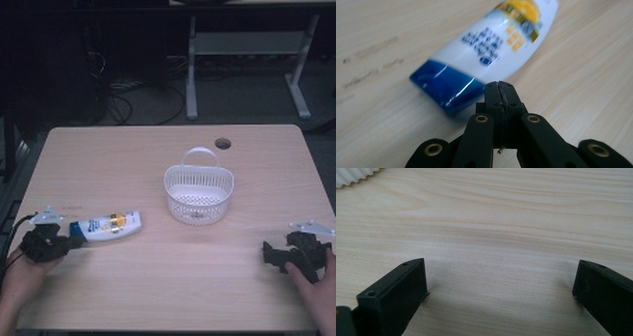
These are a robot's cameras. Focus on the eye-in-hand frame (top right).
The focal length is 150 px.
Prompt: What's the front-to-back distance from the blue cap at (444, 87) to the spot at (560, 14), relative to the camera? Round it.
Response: 9 centimeters

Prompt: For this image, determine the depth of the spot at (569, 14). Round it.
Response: 21 centimeters

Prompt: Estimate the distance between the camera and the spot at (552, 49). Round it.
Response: 18 centimeters

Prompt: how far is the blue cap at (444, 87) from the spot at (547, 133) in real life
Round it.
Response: 8 centimeters

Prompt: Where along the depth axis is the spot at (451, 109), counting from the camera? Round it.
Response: 11 centimeters

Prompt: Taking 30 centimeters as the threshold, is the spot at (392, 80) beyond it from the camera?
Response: No

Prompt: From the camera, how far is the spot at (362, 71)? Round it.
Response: 14 centimeters

